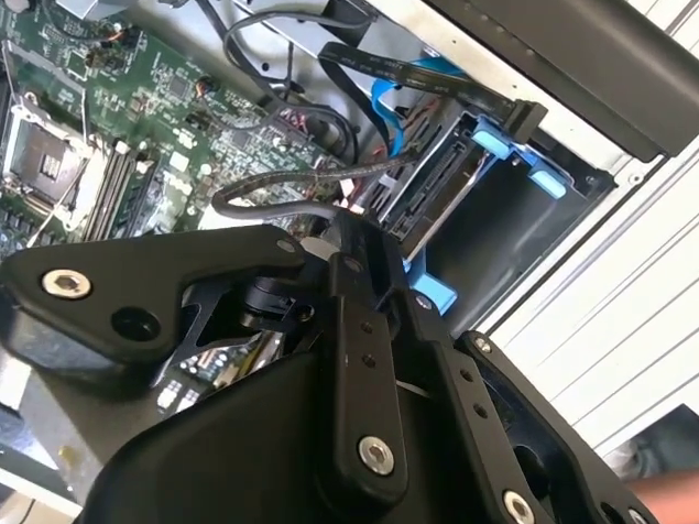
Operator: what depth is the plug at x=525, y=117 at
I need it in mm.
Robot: 149
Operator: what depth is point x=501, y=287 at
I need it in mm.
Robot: 218
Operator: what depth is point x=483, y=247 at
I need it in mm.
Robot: 248
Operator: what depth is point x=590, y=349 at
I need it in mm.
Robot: 400
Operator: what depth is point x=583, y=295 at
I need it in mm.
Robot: 379
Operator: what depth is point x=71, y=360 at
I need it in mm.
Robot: 65
